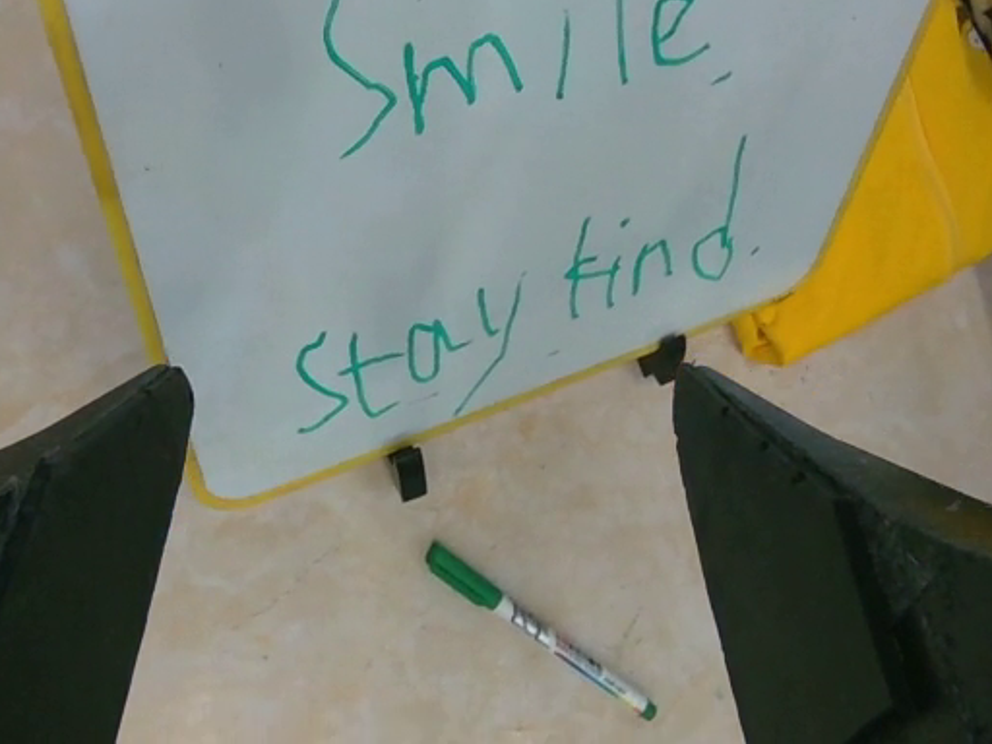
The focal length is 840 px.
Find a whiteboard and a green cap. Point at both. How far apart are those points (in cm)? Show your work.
Whiteboard: pixel (493, 47), depth ≈ 26.9 cm
Green cap: pixel (448, 568), depth ≈ 40.2 cm
Difference across the image ≈ 21.4 cm
Depth difference = 40.2 − 26.9 = 13.3 cm
Total distance = √(difference across the image² + depth difference²) = √(21.4² + 13.3²) = 25.2 cm
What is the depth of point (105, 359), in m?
0.39
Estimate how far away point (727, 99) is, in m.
0.34
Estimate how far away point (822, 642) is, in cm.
9.2
